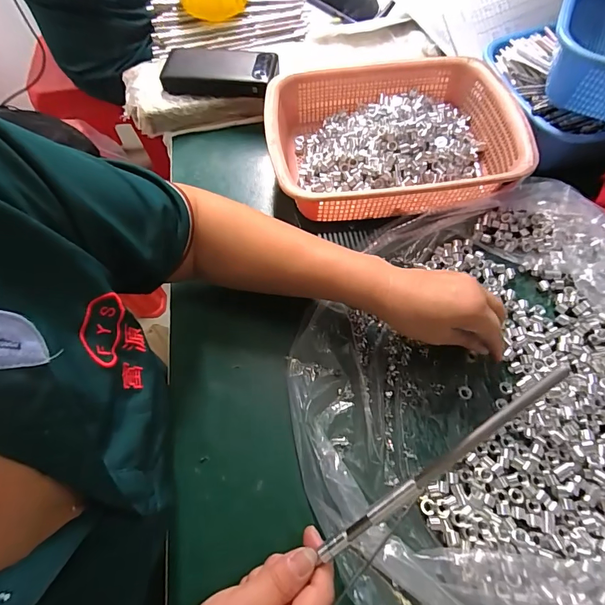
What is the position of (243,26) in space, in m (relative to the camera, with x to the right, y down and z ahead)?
(-0.089, -0.421, 0.588)

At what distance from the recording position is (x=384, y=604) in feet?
0.995

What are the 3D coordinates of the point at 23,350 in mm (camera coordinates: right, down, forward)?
(-121, 21, 167)

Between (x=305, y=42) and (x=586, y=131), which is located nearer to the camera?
(x=586, y=131)

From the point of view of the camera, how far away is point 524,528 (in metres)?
0.322

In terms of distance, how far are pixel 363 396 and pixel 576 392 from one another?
0.663 feet

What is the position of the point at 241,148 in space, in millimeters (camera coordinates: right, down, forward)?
(-87, -220, 550)

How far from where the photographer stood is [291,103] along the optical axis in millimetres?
516

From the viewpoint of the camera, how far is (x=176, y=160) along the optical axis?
536mm

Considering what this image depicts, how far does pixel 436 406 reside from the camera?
0.380 meters

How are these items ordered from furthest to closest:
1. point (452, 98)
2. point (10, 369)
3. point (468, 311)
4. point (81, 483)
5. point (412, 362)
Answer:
1. point (452, 98)
2. point (412, 362)
3. point (468, 311)
4. point (81, 483)
5. point (10, 369)

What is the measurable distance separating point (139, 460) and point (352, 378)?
21.2 centimetres

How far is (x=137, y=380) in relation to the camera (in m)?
0.266

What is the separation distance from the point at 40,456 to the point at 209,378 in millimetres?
219

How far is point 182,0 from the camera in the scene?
58.0cm

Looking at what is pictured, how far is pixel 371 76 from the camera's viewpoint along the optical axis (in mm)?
503

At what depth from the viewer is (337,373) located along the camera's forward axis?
0.392 metres

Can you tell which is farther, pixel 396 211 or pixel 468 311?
pixel 396 211

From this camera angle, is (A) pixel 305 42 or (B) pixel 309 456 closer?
(B) pixel 309 456

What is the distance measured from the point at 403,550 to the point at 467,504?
0.069m

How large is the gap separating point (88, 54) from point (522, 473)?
1129 millimetres

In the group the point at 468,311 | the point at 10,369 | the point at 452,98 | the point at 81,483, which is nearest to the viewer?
the point at 10,369

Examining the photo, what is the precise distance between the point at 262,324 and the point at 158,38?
1.604 feet
